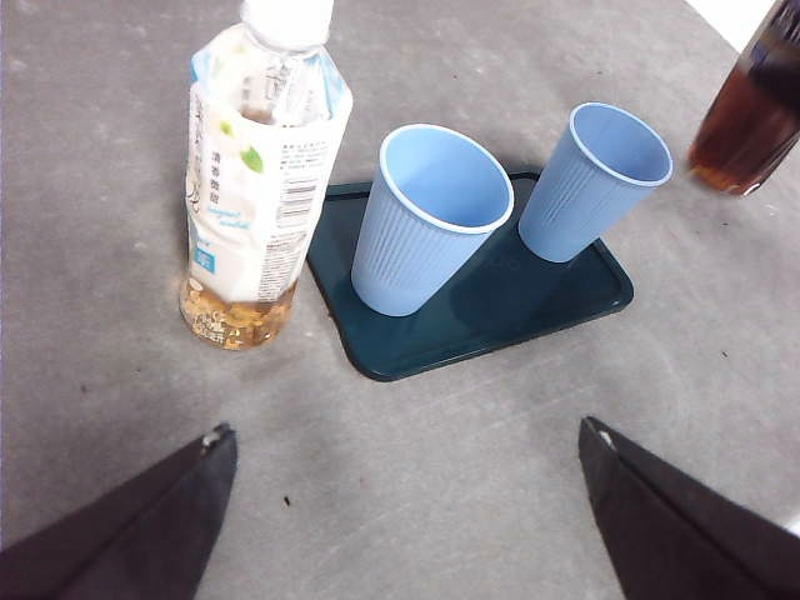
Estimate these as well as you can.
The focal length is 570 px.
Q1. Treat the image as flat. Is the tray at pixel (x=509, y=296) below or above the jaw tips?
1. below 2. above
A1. 2.

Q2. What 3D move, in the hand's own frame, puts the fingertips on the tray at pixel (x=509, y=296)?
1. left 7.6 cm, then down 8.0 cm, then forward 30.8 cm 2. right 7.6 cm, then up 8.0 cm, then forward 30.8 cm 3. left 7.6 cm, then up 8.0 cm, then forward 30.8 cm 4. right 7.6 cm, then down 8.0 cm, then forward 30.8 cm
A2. 4.

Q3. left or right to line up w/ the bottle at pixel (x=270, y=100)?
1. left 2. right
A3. 1.

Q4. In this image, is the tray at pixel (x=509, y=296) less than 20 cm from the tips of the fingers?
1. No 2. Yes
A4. 1.

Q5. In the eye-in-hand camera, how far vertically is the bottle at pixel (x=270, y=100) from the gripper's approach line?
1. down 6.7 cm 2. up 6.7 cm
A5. 2.

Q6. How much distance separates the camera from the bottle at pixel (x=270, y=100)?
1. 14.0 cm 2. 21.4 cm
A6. 2.

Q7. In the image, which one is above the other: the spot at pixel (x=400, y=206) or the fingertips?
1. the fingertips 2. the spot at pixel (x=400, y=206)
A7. 2.

